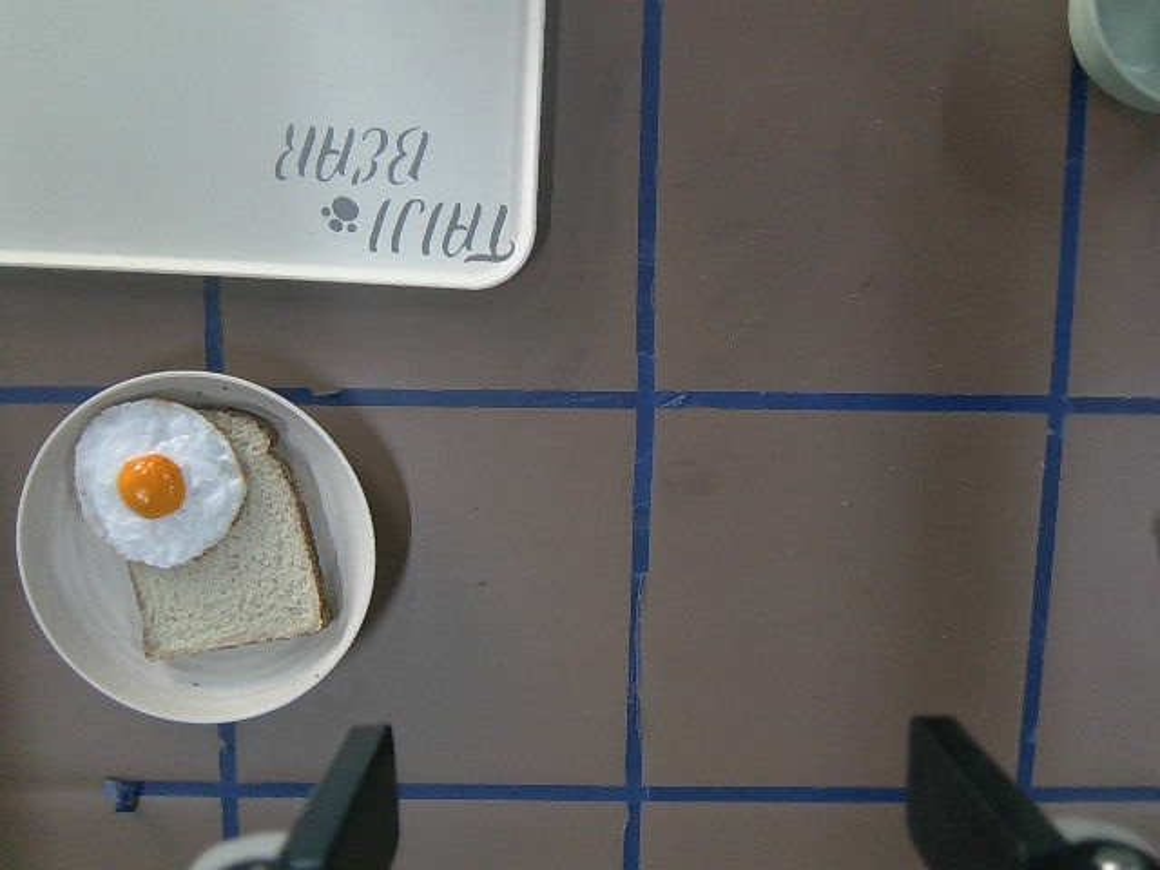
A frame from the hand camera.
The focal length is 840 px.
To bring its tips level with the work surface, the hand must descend 32.7 cm.
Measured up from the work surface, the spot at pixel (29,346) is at 0.0 cm.
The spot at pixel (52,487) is 2.1 cm above the work surface.
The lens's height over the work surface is 47.9 cm.
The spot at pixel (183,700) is 1.8 cm above the work surface.
